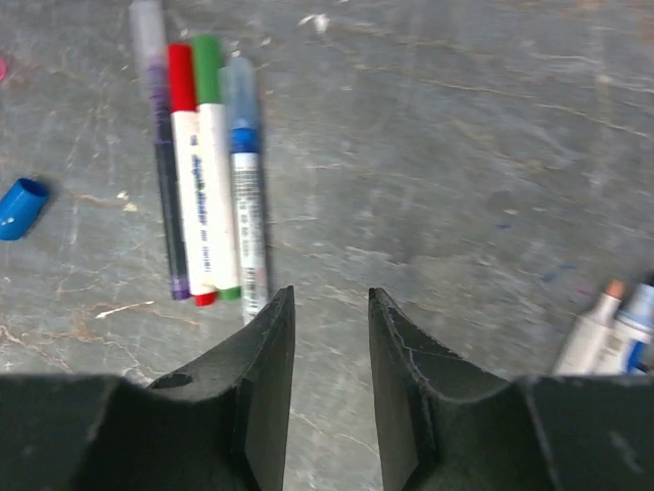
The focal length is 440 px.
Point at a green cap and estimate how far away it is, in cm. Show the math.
Location: (204, 43)
Edge pixels: (205, 35), (212, 102)
Span in the image = √((212 - 205)² + (102 - 35)²) = 67 px
Actual span ≈ 3.0 cm
Distance = focal length × actual span / span in the image = 440 × 3.0 / 67 = 19.7 cm
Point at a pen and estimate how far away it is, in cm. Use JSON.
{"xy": [150, 19], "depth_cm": 20.1}
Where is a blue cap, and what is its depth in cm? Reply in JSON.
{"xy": [9, 220], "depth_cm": 21.5}
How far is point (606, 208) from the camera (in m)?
0.197
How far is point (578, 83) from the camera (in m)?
0.192
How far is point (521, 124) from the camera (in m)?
0.197
